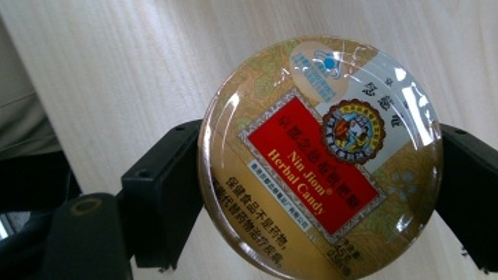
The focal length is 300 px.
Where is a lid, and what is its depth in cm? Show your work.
Pixel: (320, 159)
Endpoints: (200, 157), (441, 157)
Span in the image = 441 − 200 = 241 px
Physical span ≈ 6.6 cm
Distance = focal length × physical span ÷ span in the image = 300 × 6.6 ÷ 241 = 8.2 cm
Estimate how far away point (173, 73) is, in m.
0.17
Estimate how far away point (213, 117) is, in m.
0.08
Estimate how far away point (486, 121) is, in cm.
18.8
